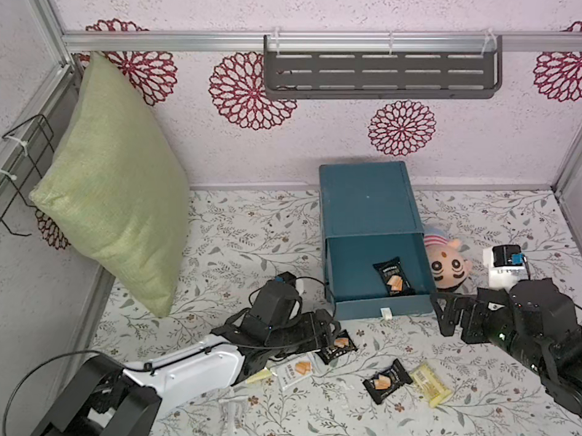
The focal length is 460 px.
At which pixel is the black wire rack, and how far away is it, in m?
(7, 193), 0.770 m
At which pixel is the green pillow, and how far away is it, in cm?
(129, 215), 85.8 cm
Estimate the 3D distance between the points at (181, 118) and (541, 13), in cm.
82.6
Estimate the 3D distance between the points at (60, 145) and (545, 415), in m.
1.018
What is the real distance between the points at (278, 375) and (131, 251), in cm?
36.9
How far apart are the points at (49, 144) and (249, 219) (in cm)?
47.3
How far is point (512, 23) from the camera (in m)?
0.952
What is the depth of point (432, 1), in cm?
91.3
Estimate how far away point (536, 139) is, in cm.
117.4
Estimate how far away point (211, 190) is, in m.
1.242
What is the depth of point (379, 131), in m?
1.161
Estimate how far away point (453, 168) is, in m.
1.257
